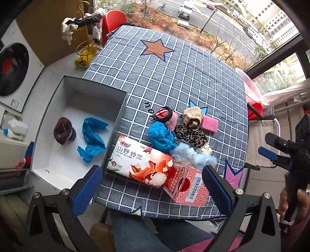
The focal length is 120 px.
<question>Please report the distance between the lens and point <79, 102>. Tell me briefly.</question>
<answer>Approximately 0.330 metres.</answer>
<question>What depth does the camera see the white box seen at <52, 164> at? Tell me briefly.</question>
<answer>The depth is 0.277 metres.</answer>
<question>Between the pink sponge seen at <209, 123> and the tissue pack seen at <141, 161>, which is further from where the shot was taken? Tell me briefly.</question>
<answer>the pink sponge</answer>
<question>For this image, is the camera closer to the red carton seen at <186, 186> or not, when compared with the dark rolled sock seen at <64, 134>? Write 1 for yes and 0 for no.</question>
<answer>1</answer>
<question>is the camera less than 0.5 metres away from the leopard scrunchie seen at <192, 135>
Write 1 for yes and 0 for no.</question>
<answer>1</answer>
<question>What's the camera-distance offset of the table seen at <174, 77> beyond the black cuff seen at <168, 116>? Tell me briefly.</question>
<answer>0.082 metres, approximately.</answer>
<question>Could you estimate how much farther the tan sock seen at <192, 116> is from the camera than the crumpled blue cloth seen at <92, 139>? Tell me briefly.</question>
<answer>Roughly 0.047 metres farther from the camera.</answer>
